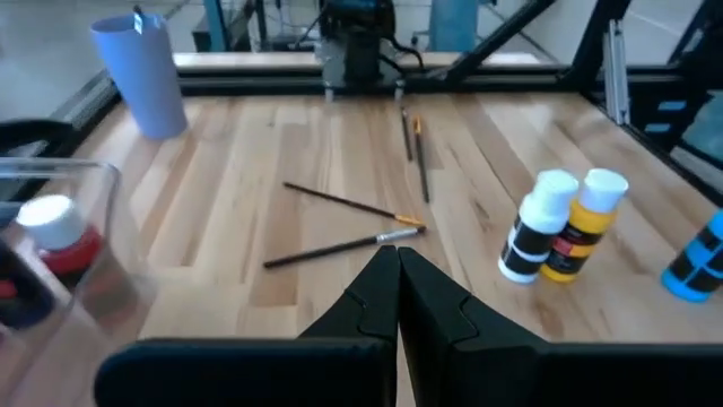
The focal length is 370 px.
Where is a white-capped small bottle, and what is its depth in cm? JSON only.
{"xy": [543, 215], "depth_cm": 26.4}
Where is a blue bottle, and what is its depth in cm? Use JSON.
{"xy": [691, 277], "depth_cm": 29.0}
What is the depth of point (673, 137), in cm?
66.2
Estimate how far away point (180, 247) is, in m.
0.330
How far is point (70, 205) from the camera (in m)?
0.219
